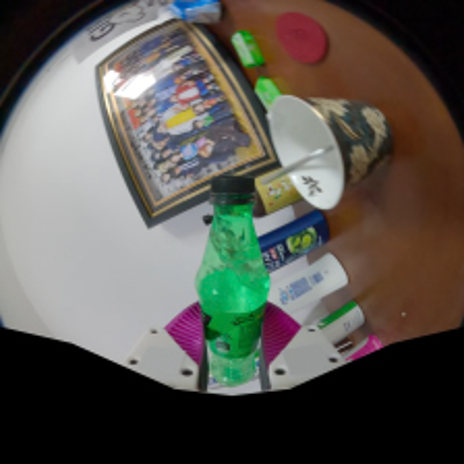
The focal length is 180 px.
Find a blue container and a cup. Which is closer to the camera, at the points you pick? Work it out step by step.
Blue container: pixel (280, 247), depth ≈ 31.0 cm
Cup: pixel (359, 135), depth ≈ 8.3 cm
Compare the depths: 8.3 < 31.0
Closer: cup
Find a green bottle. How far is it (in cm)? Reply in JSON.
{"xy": [233, 280], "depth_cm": 9.7}
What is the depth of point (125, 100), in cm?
30.3
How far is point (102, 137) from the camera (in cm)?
37.0
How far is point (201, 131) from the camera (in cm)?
33.6
